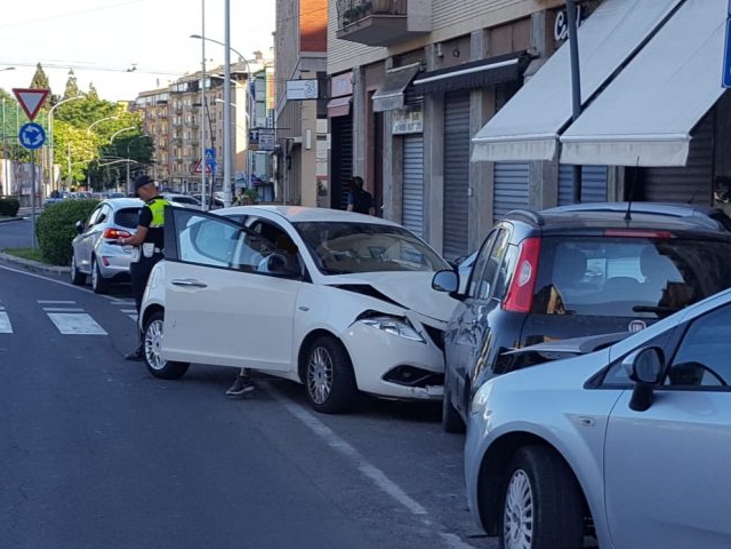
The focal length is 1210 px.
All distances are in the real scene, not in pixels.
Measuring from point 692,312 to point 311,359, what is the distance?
18.0ft

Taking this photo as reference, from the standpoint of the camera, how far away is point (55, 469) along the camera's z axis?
7661 mm

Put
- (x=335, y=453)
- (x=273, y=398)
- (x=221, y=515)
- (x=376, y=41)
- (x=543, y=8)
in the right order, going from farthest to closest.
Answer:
1. (x=376, y=41)
2. (x=543, y=8)
3. (x=273, y=398)
4. (x=335, y=453)
5. (x=221, y=515)

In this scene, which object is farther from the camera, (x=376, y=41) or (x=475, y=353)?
(x=376, y=41)

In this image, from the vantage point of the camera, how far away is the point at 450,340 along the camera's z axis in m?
8.51

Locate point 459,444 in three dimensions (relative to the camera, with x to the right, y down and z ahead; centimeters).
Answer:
(68, 123, 876)

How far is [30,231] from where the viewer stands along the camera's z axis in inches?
1888

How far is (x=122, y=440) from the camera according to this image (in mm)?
8603

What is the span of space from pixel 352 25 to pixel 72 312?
9.47m

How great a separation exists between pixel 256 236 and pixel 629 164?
12.0 ft

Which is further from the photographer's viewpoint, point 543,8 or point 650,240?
point 543,8

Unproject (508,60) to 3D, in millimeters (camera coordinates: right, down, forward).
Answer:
(2209, -3300, 18618)

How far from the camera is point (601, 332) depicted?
6.75 meters

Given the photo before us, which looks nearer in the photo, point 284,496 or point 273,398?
point 284,496

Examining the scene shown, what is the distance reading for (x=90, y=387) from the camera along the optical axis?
10.9m

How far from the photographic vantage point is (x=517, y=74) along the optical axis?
1837 centimetres

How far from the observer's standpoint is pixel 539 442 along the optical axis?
5.26 metres

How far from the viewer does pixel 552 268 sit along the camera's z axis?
6.93 metres

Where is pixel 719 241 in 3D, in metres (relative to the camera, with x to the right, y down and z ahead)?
(2.01, -0.19, 6.88)

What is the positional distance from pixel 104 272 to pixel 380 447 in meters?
12.4

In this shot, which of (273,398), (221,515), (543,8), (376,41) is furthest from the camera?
(376,41)

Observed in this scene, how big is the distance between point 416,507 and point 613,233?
6.32 feet

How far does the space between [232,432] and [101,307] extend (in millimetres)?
9818
